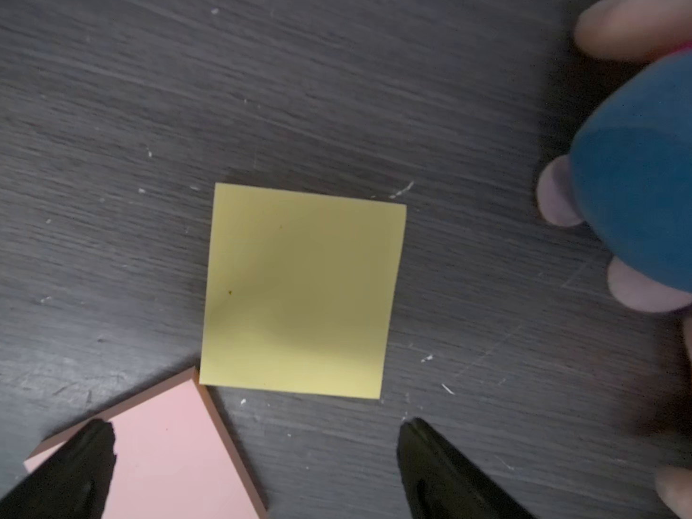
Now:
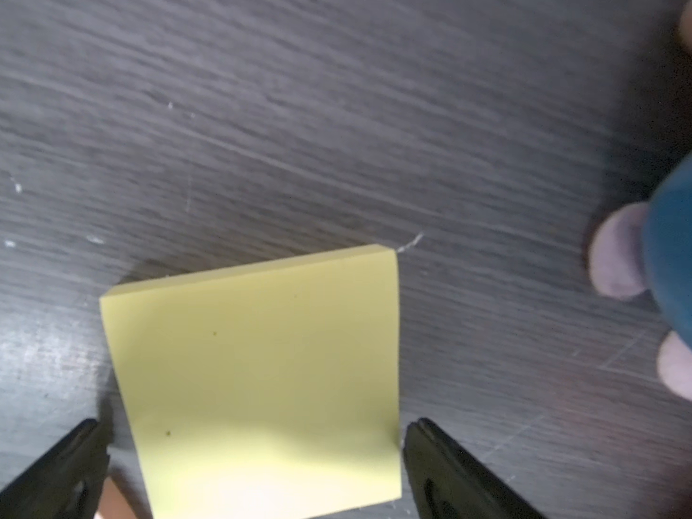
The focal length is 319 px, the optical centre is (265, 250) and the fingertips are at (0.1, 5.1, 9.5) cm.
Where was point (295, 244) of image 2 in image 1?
[326, 189]
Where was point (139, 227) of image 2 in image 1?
[223, 178]
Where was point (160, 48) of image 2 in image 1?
[239, 66]
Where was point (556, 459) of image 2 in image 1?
[538, 365]
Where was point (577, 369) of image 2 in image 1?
[543, 287]
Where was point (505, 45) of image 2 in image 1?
[458, 56]
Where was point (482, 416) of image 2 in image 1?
[472, 325]
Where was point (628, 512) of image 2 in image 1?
[608, 418]
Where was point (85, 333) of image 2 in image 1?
[183, 253]
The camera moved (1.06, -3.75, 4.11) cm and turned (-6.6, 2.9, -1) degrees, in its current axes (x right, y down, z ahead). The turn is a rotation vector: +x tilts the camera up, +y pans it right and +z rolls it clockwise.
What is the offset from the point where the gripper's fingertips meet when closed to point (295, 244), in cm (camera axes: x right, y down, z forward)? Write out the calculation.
In image 1: (326, 189)
Lens distortion: small
With the camera's turn undone = (326, 189) rotated by (6.6, -2.9, 1) degrees = (312, 152)
Shift in y = 152 - 244 = -92 px
Pixels from centre = 152 - 250 = -98 px
Depth = (focal length * move down - pixels from centre * move ahead) / shift = (319 * (-3.75) - (-98) * 4.11) / (-92) = (-1196.25 - (-402.78)) / (-92) = -793.47 / (-92) = 8.6 cm
Right of the camera = (x - centre x) * depth / focal length = (295 - 265) * 8.6 / 319 = 0.8 cm
Down from the camera = (y - centre y) * depth / focal length = (244 - 250) * 8.6 / 319 = -0.2 cm
From the fingertips = (right, down, depth) - fingertips = (0.8, -0.2, 8.6) - (0.1, 5.1, 9.5) = (0.7, -5.3, -0.9) cm
Between the fingers? no
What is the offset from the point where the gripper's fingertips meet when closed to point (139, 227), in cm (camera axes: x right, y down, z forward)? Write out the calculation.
In image 1: (223, 178)
Lens distortion: small
With the camera's turn undone = (223, 178) rotated by (6.6, -2.9, 1) degrees = (206, 136)
Shift in y = 136 - 227 = -91 px
Pixels from centre = 136 - 250 = -114 px
Depth = (focal length * move down - pixels from centre * move ahead) / shift = (319 * (-3.75) - (-114) * 4.11) / (-91) = (-1196.25 - (-468.54)) / (-91) = -727.71 / (-91) = 8.0 cm
Right of the camera = (x - centre x) * depth / focal length = (139 - 265) * 8.0 / 319 = -3.2 cm
Down from the camera = (y - centre y) * depth / focal length = (227 - 250) * 8.0 / 319 = -0.6 cm
From the fingertips = (right, down, depth) - fingertips = (-3.2, -0.6, 8.0) - (0.1, 5.1, 9.5) = (-3.3, -5.7, -1.5) cm
Between the fingers? no
